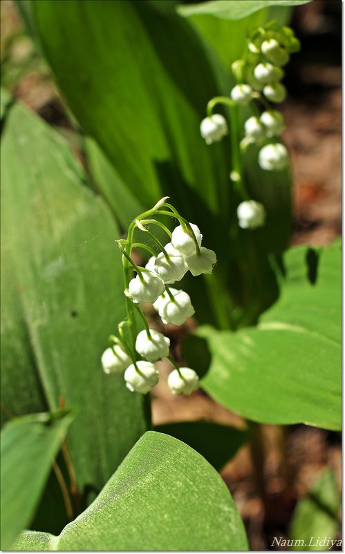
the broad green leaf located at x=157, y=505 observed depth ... 0.165 m
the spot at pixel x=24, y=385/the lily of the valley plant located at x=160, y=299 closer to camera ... The lily of the valley plant located at x=160, y=299
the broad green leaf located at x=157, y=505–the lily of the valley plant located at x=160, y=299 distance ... 0.041 m
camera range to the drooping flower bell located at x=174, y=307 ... 0.174 m
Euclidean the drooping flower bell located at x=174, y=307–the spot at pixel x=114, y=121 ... 0.101 m
